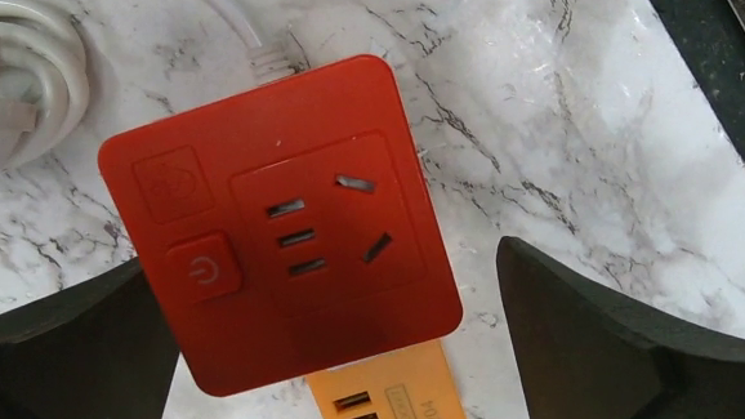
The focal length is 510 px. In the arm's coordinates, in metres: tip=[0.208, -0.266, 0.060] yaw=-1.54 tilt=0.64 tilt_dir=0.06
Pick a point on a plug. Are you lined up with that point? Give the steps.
Plug: pixel (389, 405)
Spot straight below the gripper: (347, 249)
Gap right in the image: about 0.013 m
Gap up in the image: about -0.063 m
Image right, in the arm's axes = (cos(yaw), sin(yaw)) = (cos(-1.54), sin(-1.54)) = (0.031, -1.000)
Image up, in the arm's axes = (-sin(yaw), cos(yaw)) = (1.000, 0.031)
Move = gap right * image right + gap up * image up = 0.013 * (0.031, -1.000) + (-0.063) * (1.000, 0.031) = (-0.063, -0.015) m
New position = tip + move = (0.208, -0.266) + (-0.063, -0.015) = (0.145, -0.281) m
Distance to move = sqrt((-0.063)^2 + (-0.015)^2) = 0.065 m
Lined up (within 0.02 m)? 0.065 >= 0.02, so no
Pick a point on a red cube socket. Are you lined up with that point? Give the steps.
Red cube socket: pixel (276, 208)
Spot straight below the gripper: (347, 249)
Gap right in the image: about -0.010 m
Gap up in the image: about 0.026 m
Image right, in the arm's axes = (cos(yaw), sin(yaw)) = (cos(-1.54), sin(-1.54)) = (0.031, -1.000)
Image up, in the arm's axes = (-sin(yaw), cos(yaw)) = (1.000, 0.031)
Move = gap right * image right + gap up * image up = -0.010 * (0.031, -1.000) + 0.026 * (1.000, 0.031) = (0.026, 0.011) m
New position = tip + move = (0.208, -0.266) + (0.026, 0.011) = (0.234, -0.255) m
Distance to move = sqrt(0.026^2 + 0.011^2) = 0.028 m
Lined up (within 0.02 m)? 0.028 >= 0.02, so no
